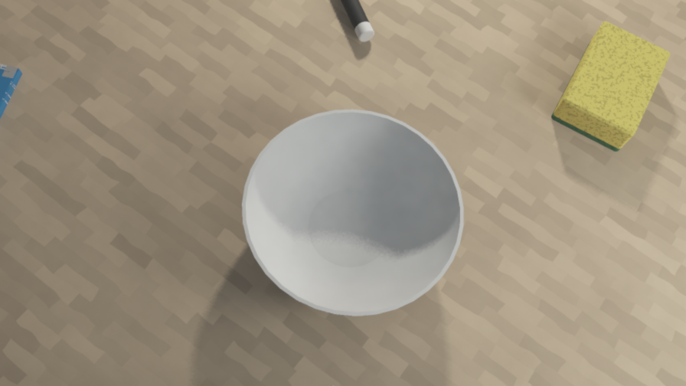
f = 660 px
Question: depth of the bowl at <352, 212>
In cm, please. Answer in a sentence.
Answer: The distance between the camera and the bowl at <352, 212> comes out to 60.7 centimeters.

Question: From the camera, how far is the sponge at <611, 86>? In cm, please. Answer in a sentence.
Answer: From the viewpoint of this photo, the sponge at <611, 86> is 64.1 centimeters away.

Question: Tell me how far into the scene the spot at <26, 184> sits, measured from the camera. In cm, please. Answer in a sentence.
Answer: Seen from the camera, the spot at <26, 184> lies at a depth of 60.0 centimeters.

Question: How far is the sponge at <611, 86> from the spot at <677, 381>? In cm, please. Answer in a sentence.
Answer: As the crow flies, the sponge at <611, 86> to the spot at <677, 381> is 27.5 centimeters.

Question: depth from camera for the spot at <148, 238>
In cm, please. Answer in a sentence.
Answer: From where the picture was taken, the spot at <148, 238> is about 58.8 centimeters away.

